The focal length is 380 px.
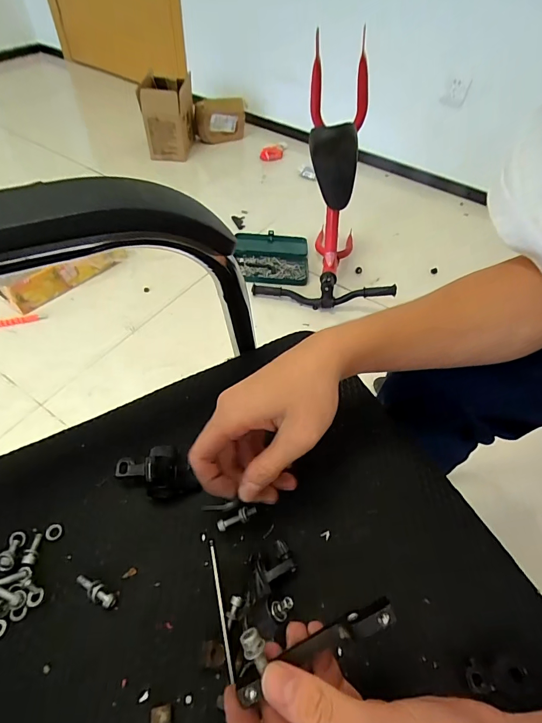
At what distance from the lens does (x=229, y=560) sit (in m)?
0.298

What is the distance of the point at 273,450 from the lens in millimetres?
255

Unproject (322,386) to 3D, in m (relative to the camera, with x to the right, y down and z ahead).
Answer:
(0.036, 0.018, 0.267)

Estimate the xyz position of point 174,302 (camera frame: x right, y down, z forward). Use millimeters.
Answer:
(-266, -162, 1048)

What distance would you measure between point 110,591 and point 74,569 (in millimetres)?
34

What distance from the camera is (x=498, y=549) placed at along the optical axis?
308mm

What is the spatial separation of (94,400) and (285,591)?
0.767m

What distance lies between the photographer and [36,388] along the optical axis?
2.863ft

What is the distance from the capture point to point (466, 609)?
0.277m

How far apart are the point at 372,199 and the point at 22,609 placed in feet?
5.038

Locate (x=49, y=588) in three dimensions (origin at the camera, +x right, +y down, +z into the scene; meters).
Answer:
(-0.163, 0.168, 0.282)

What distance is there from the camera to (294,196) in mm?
1446

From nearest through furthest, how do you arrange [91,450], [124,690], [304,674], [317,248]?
[304,674] → [124,690] → [91,450] → [317,248]

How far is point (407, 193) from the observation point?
1.511 meters

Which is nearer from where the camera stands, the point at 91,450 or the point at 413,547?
the point at 413,547

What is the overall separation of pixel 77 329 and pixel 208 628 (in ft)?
2.864

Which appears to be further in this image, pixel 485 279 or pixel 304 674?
pixel 485 279

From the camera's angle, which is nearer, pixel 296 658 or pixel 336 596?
pixel 296 658

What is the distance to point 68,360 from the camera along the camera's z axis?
0.910 meters

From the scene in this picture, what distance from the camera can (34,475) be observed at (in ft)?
1.071

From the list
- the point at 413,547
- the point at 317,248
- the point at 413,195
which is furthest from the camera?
the point at 413,195

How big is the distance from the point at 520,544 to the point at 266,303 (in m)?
0.830

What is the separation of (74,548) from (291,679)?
200 mm
